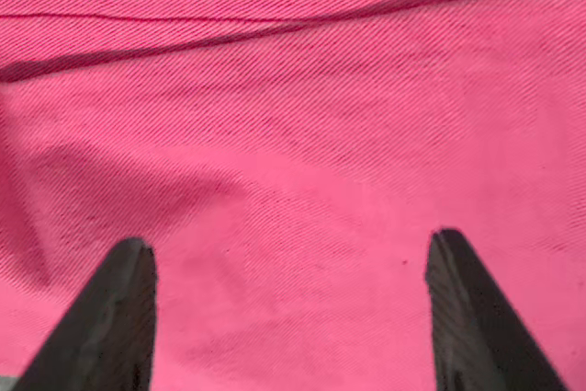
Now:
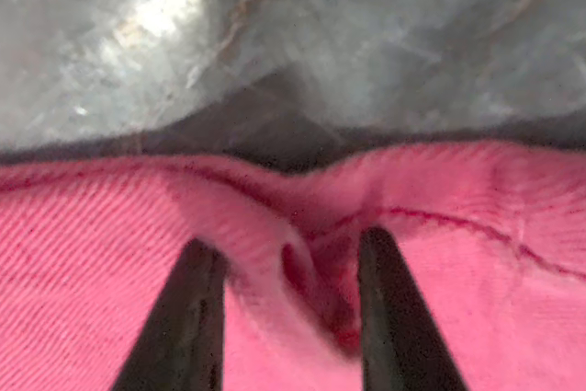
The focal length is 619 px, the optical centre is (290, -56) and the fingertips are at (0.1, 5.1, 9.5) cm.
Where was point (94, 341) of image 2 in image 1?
[494, 108]
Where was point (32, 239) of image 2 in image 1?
[502, 21]
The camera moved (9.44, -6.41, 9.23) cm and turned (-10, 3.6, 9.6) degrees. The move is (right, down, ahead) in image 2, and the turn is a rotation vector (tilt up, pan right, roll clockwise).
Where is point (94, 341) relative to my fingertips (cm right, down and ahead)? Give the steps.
Same point in image 1: (494, 108)
Lens distortion: small
With the camera's turn undone = (494, 108) rotated by (10, -3.6, -9.6) degrees = (462, -36)
Shift in y = -36 - 341 = -377 px
Pixels from centre = -36 - (-56) = 20 px
Depth = (focal length · move down - pixels from centre · move ahead) / shift = (619 · (-6.41) - 20 · 9.23) / (-377) = (-3967.79 - 184.6) / (-377) = -4152.39 / (-377) = 11.0 cm
Right of the camera ≈ -3.5 cm
Down from the camera ≈ 6.6 cm
Offset = (right, down, depth) - fingertips = (-3.5, 6.6, 11.0) - (0.1, 5.1, 9.5) = (-3.6, 1.5, 1.5) cm
Would the fingertips close on that exact spot? no
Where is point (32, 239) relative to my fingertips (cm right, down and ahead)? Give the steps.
Same point in image 1: (502, 21)
Lens distortion: small
With the camera's turn undone = (502, 21) rotated by (10, -3.6, -9.6) degrees = (460, -120)
Shift in x = 460 - 32 = 428 px
Pixels from centre = 460 - 290 = 170 px
Depth = (focal length · move right - pixels from centre · move ahead) / shift = (619 · 9.44 - 170 · 9.23) / 428 = (5843.36 - 1569.1) / 428 = 4274.26 / 428 = 10.0 cm
Right of the camera ≈ -4.2 cm
Down from the camera ≈ 4.4 cm
Offset = (right, down, depth) - fingertips = (-4.2, 4.4, 10.0) - (0.1, 5.1, 9.5) = (-4.3, -0.7, 0.5) cm
Would the fingertips close on that exact spot? maybe
